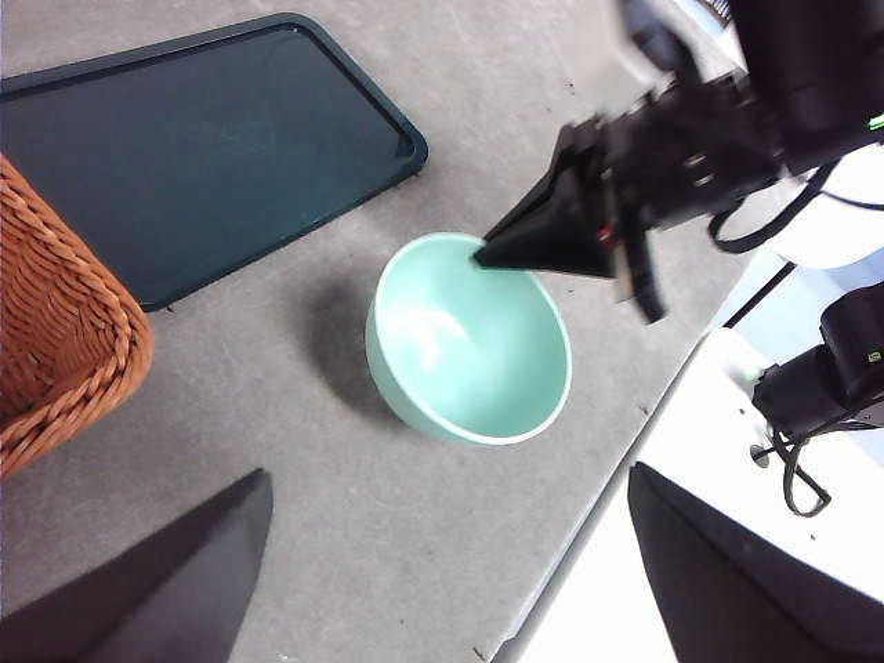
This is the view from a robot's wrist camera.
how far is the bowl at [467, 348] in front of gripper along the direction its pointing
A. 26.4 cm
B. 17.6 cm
A
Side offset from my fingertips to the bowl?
0.9 cm to the right
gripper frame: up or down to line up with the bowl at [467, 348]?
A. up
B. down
B
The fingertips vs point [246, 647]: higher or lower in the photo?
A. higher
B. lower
A
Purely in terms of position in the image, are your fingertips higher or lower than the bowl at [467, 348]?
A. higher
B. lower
B
